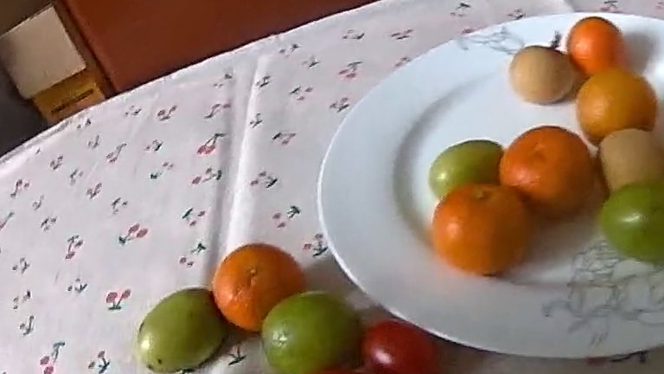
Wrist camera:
> Teleop here, how wide is the tangerine located at (x=482, y=223) so I can set the jaws, in centimeters? Just the number.
3.3
> How far off is the white plate from whoever took this picture, in centimeters? Just the number.
19.2
> Depth reading at the tangerine located at (x=482, y=223), in centimeters? Just the number.
20.1
